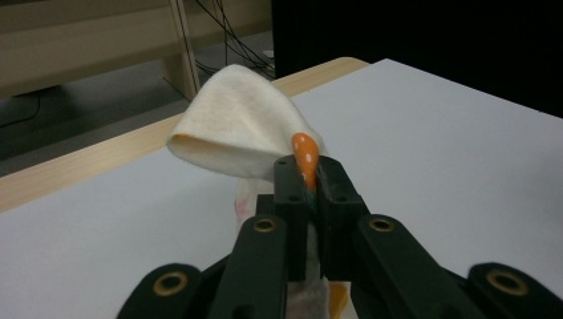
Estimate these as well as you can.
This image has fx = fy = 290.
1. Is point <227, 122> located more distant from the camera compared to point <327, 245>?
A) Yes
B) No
A)
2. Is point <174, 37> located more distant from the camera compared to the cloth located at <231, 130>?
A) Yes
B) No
A)
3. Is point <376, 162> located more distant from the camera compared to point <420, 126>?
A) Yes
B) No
B)
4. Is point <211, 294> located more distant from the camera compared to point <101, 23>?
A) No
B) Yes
A)
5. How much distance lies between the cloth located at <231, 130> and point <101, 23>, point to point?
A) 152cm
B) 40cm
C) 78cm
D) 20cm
A)
